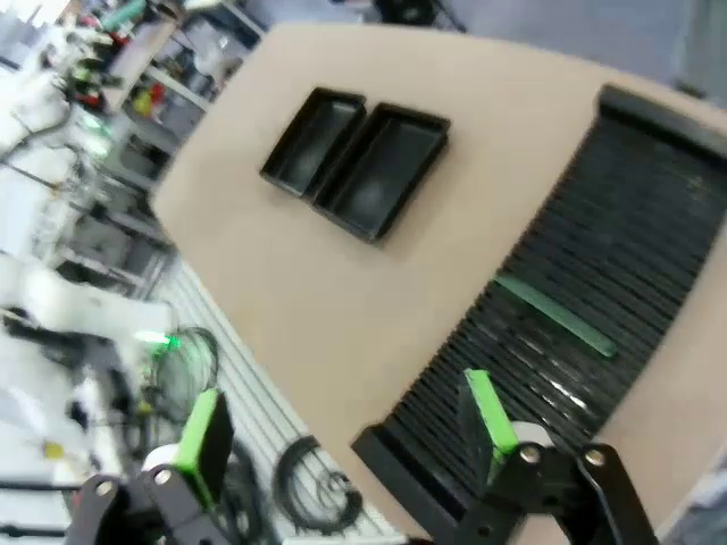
Q: what depth is the BCB near 557,317 at
A: Measured from the camera, the BCB near 557,317 is 13.8 inches away.
Q: In three-dimensional space, how far apart are the BCB near 557,317 and the trays near 385,170?
A: The direct distance between the BCB near 557,317 and the trays near 385,170 works out to 12.2 inches.
Q: Would you say the surface at 139,274 or the trays near 385,170 is farther from the camera?
A: Of the surface at 139,274 and the trays near 385,170, the one farther from the camera is the surface at 139,274.
Q: How far back is the surface at 207,78 relative to the surface at 39,424, as seen by the camera?
A: The surface at 207,78 sits deeper in the scene than the surface at 39,424, by 85.6 inches.
Q: For the log: distance between the surface at 454,430 and the surface at 323,70?
A: The actual distance between the surface at 454,430 and the surface at 323,70 is close to 26.6 inches.
Q: Which lies at a shorter distance from the camera: the surface at 454,430 or the surface at 323,70?
A: The nearer to the camera, of the surface at 454,430 and the surface at 323,70, is the surface at 454,430.
Q: What distance is there between the surface at 559,162 and the surface at 39,424?
A: distance from the surface at 559,162 to the surface at 39,424 is roughly 46.5 inches
